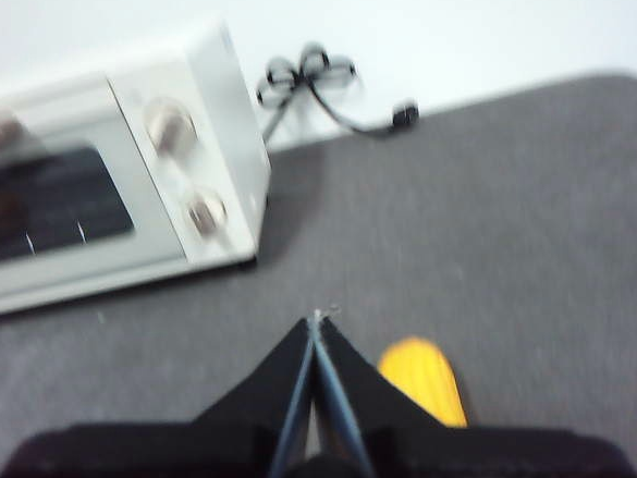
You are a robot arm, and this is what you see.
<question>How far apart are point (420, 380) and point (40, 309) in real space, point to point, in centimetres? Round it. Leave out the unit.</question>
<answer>40</answer>
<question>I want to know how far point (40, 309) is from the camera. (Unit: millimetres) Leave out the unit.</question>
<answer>496</answer>
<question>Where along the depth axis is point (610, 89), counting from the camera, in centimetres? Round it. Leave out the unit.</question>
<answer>67</answer>
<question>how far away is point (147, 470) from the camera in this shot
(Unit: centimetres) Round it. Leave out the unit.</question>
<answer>5</answer>
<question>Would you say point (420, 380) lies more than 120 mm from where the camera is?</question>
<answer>Yes</answer>
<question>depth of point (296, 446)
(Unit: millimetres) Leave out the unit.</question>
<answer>98</answer>
